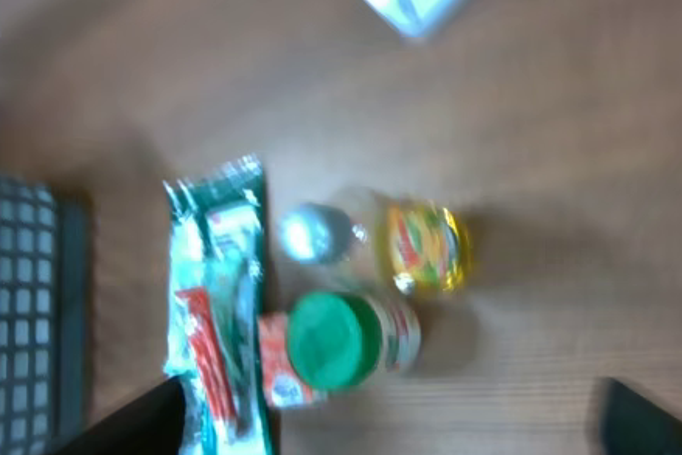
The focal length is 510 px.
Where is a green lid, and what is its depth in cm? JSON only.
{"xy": [334, 328], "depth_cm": 33.1}
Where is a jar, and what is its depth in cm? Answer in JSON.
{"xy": [342, 227], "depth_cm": 25.3}
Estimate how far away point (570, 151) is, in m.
0.346
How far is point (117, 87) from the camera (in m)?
0.663
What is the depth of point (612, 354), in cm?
31.8
